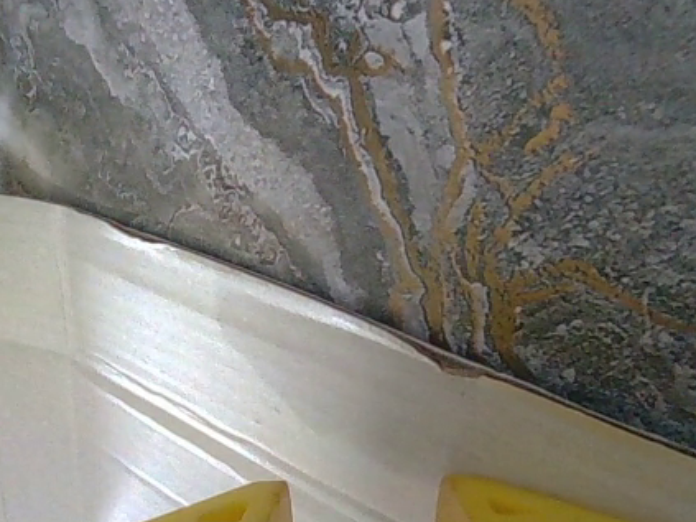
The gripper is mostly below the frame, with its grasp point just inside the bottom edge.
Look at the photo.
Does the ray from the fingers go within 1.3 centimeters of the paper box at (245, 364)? No
